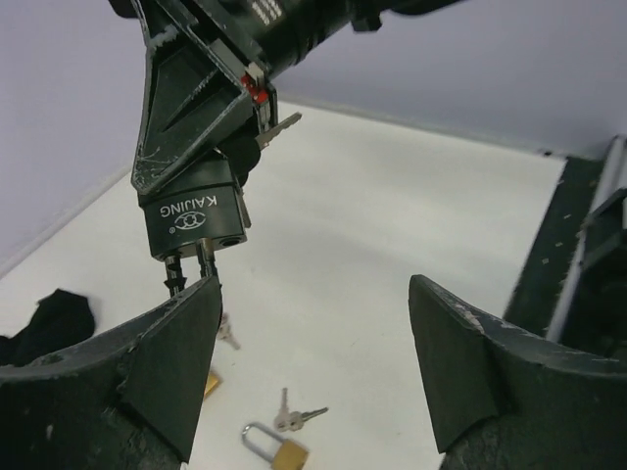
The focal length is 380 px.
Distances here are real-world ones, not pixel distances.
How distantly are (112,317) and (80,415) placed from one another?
534 mm

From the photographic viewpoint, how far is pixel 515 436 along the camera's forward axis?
7.0 centimetres

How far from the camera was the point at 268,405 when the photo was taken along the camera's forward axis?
0.412 meters

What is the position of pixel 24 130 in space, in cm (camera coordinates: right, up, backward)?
(-46.1, 16.2, -59.1)

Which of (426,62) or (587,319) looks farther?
(426,62)

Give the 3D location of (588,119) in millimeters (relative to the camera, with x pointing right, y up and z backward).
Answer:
(399, 170, -561)

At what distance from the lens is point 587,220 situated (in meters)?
0.352

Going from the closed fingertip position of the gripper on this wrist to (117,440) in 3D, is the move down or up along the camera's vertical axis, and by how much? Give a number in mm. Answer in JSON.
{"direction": "down", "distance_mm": 20}

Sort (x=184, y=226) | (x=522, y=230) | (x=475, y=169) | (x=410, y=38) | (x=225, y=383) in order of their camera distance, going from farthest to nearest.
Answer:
(x=410, y=38)
(x=475, y=169)
(x=522, y=230)
(x=225, y=383)
(x=184, y=226)

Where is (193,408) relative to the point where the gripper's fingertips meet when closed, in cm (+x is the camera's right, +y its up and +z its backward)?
(-3.6, -3.4, 3.4)

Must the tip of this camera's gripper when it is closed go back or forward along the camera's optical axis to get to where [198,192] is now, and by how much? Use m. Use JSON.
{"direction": "forward", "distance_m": 0.064}

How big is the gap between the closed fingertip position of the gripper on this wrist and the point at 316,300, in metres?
0.341

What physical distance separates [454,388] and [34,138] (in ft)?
2.398

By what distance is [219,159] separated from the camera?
22.0 centimetres

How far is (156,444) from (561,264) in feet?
1.633

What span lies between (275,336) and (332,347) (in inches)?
2.83

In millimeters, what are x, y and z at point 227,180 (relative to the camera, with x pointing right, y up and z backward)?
(-53, 31, -220)

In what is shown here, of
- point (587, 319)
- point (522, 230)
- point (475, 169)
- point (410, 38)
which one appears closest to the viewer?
point (587, 319)

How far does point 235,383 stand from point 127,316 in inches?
7.84

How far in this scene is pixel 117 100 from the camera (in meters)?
0.690

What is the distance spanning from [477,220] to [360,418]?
0.972 feet

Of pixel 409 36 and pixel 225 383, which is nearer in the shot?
pixel 225 383

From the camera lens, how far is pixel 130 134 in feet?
2.405

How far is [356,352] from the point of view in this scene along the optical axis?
43.1 centimetres

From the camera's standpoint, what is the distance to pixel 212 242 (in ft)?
0.688

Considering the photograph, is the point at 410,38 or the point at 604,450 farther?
the point at 410,38

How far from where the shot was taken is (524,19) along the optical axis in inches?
20.28
